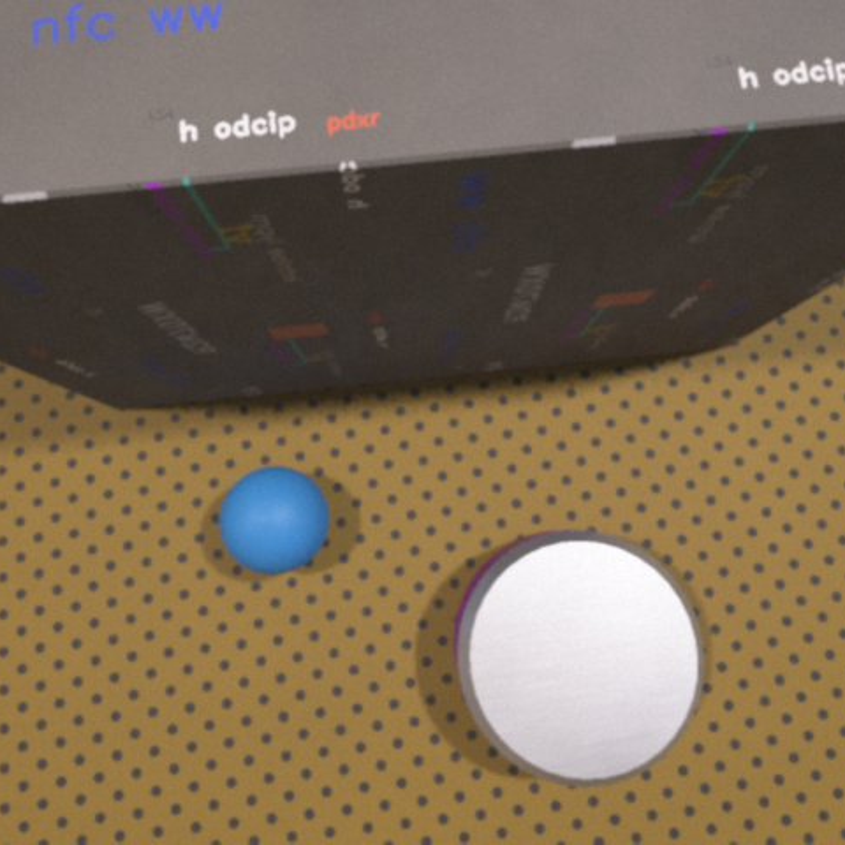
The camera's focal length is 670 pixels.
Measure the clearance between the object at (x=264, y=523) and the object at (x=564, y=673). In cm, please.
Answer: 5.6 cm.
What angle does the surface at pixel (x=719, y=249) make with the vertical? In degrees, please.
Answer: 0°.
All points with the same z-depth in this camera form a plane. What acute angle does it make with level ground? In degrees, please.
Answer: 9°.
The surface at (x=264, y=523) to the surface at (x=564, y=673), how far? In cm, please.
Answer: 11.3 cm.
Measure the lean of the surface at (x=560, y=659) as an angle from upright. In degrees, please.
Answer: 90°.
